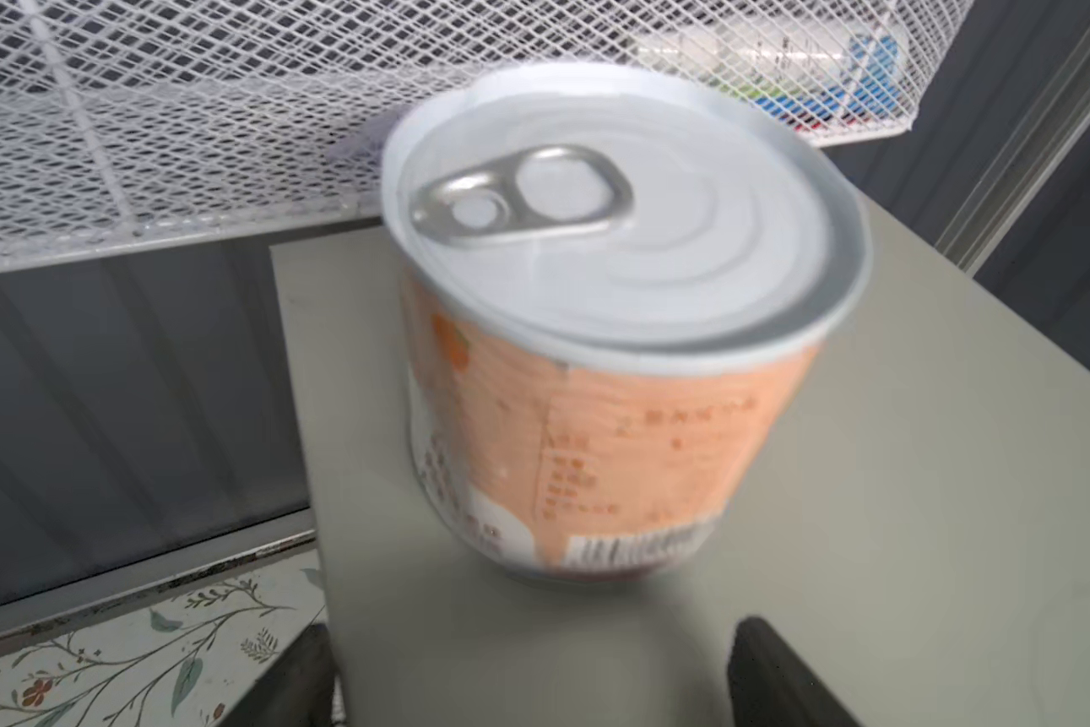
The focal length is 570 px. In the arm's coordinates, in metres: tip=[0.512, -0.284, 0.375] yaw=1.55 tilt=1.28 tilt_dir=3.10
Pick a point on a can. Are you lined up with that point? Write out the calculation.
Can: at (630, 237)
Spot straight below the gripper: (524, 673)
Gap right in the image ≈ 0.011 m
Gap up in the image ≈ 0.036 m
Image right, in the arm's axes = (cos(yaw), sin(yaw)) = (cos(1.55), sin(1.55)) = (0.021, 1.000)
Image up, in the arm's axes = (-sin(yaw), cos(yaw)) = (-1.000, 0.021)
Move = gap right × image right + gap up × image up = 0.011 × (0.021, 1.000) + 0.036 × (-1.000, 0.021) = (-0.036, 0.012) m
Goal = tip + move = (0.512, -0.284) + (-0.036, 0.012) = (0.476, -0.272) m
Distance to move = √((-0.036)² + 0.012²) = 0.038 m
Lined up (within 0.02 m)? 0.038 ≥ 0.02, so no
